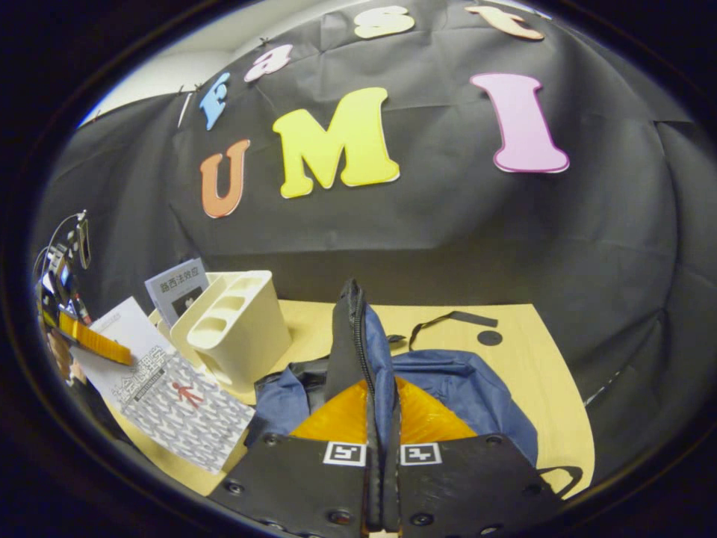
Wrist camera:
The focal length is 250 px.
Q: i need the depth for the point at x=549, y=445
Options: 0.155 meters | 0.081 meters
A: 0.155 meters
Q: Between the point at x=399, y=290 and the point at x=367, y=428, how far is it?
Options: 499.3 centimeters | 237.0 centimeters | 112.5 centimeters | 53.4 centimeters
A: 53.4 centimeters
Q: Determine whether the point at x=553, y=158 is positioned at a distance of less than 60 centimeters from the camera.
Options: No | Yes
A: Yes
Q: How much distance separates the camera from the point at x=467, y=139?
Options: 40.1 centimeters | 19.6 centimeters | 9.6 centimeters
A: 40.1 centimeters
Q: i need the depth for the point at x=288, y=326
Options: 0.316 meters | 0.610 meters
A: 0.610 meters
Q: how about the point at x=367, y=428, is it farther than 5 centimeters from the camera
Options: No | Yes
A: Yes
